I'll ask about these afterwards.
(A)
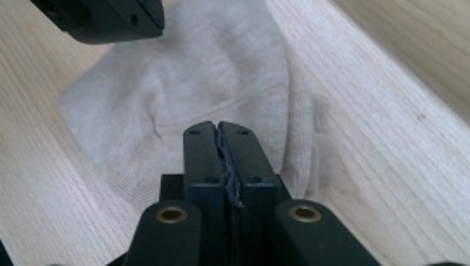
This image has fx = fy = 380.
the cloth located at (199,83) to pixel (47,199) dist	79 millimeters
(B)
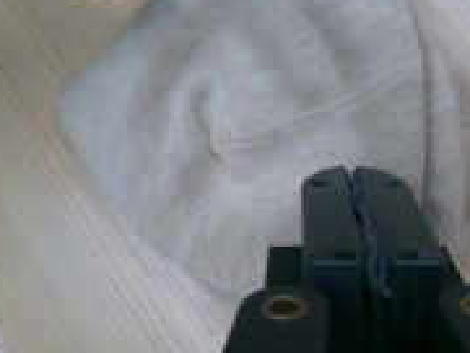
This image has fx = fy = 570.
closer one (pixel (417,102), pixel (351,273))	pixel (351,273)
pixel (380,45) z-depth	128 millimeters
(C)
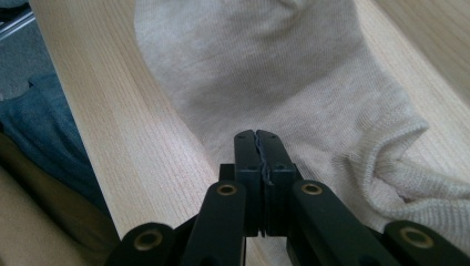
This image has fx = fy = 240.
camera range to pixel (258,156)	69 millimeters
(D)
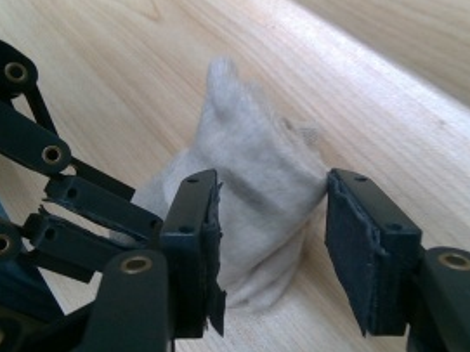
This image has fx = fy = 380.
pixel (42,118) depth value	112 millimeters
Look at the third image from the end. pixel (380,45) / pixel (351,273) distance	79 millimeters
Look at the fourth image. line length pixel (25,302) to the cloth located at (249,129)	253 millimeters
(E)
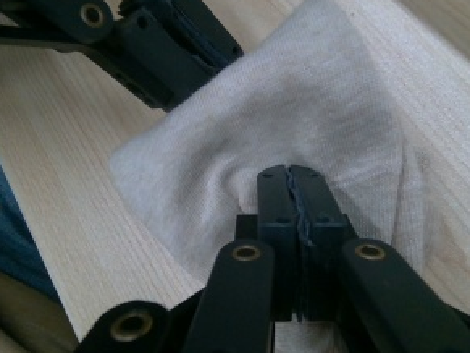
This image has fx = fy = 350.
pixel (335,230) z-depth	63 millimeters
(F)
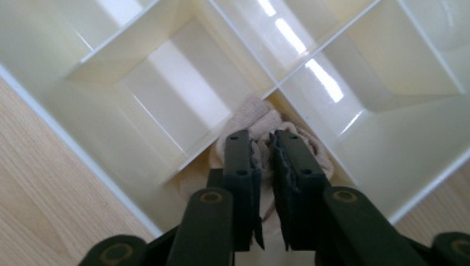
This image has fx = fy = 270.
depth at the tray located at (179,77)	158 millimeters
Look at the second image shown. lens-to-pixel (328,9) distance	136 millimeters
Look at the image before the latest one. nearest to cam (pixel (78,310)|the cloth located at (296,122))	the cloth located at (296,122)
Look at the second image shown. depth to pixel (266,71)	141 millimeters
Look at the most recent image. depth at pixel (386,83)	163 millimeters
